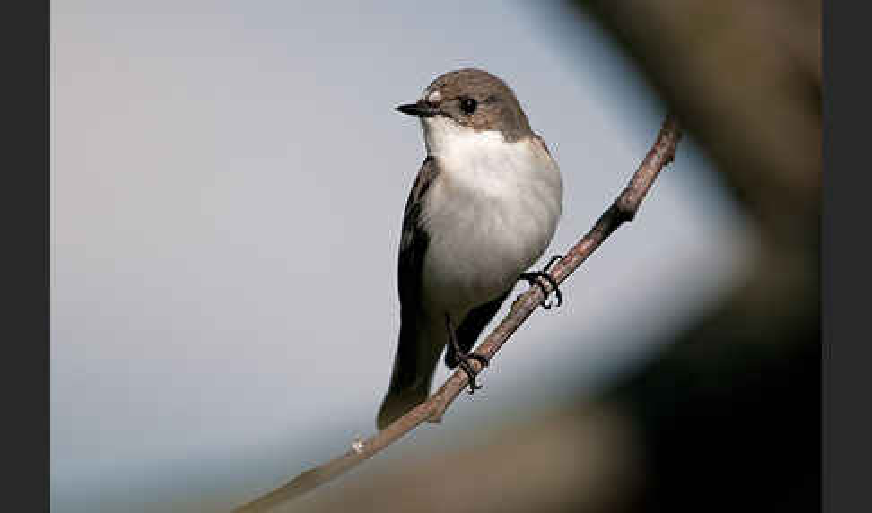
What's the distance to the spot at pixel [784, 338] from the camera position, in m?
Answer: Approximately 0.299 metres
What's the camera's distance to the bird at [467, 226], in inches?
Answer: Approximately 18.0 inches
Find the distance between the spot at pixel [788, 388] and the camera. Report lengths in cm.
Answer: Approximately 29.6 centimetres
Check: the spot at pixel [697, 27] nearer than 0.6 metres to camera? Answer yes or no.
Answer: Yes
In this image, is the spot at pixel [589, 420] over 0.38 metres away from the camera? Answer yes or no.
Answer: No
